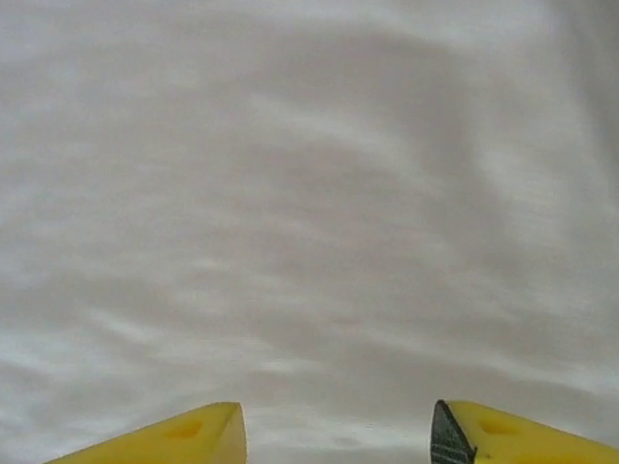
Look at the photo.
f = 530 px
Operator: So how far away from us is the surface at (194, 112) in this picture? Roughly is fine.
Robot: 15 cm
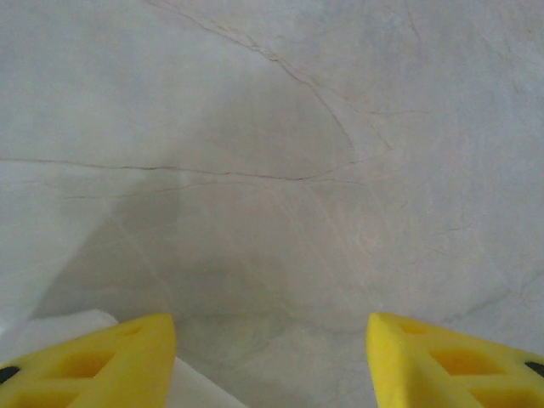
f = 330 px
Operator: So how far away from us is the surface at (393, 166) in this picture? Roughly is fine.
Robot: 13 cm
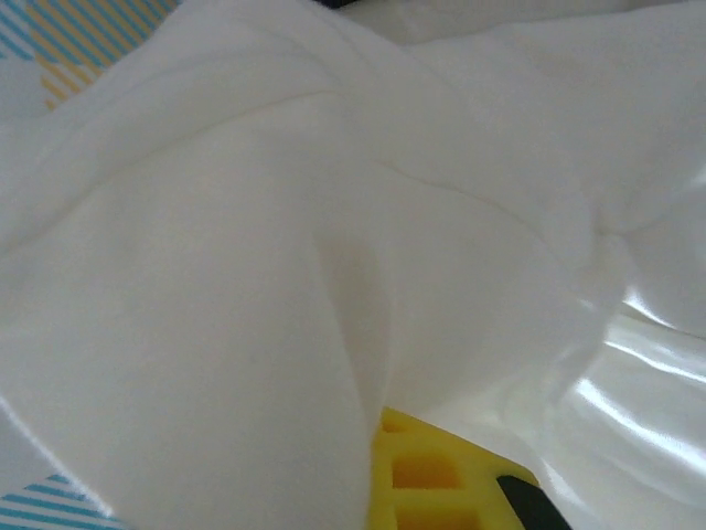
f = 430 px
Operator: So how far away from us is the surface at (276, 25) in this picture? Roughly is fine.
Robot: 21 cm
